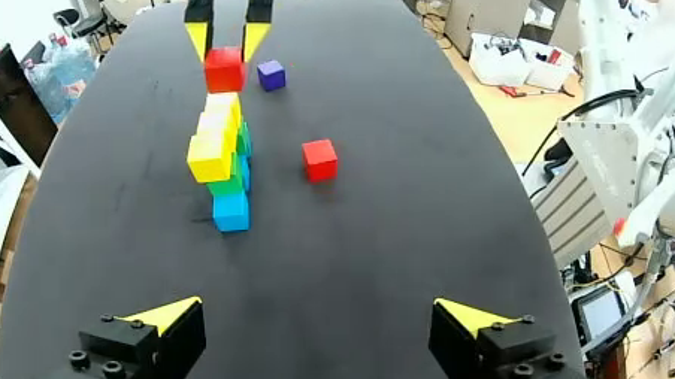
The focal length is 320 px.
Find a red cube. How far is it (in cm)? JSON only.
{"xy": [320, 155], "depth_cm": 32.6}
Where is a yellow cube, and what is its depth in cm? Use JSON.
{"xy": [209, 163], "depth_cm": 25.2}
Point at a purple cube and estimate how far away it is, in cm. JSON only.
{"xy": [269, 70], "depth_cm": 41.3}
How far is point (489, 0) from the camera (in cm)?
149.0
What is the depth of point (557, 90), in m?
1.776
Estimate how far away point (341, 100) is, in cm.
42.1
